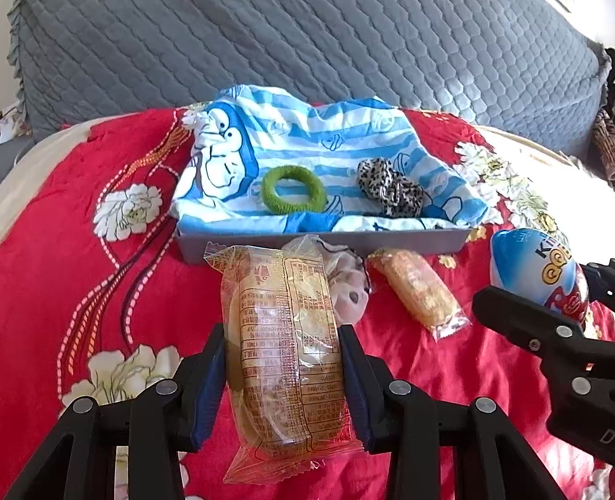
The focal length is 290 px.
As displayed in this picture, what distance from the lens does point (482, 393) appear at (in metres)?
0.193

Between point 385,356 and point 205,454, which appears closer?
point 205,454

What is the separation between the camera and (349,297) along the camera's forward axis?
0.214 metres

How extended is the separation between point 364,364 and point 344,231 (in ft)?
0.590

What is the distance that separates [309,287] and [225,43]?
0.612 meters

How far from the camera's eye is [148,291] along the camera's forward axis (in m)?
0.238

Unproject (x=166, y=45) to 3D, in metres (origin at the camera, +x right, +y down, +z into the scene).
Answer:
(-0.290, -0.439, 0.457)

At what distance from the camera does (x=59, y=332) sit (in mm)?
185

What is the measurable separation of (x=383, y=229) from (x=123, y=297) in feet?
0.820

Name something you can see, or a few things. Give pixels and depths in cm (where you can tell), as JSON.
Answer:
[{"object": "blue-and-white striped cartoon-cat cloth", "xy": [315, 144], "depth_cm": 41.3}, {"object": "grey quilted cover", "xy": [291, 15], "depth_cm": 47.8}, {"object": "red bedspread", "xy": [31, 272]}, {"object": "leopard-print scrunchie", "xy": [389, 189], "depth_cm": 30.3}, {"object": "wrapped cake", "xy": [287, 357], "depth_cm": 9.5}, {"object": "green hair ring", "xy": [294, 191]}]

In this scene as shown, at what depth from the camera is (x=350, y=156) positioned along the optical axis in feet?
1.348

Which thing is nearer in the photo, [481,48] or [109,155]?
[109,155]

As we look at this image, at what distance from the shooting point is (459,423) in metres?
0.065

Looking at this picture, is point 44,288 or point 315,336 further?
point 44,288

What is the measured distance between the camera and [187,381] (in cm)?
7.7

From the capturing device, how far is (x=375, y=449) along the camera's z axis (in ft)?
0.209

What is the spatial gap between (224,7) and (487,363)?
718mm

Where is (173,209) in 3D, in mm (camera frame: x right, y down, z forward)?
(-116, -36, 235)
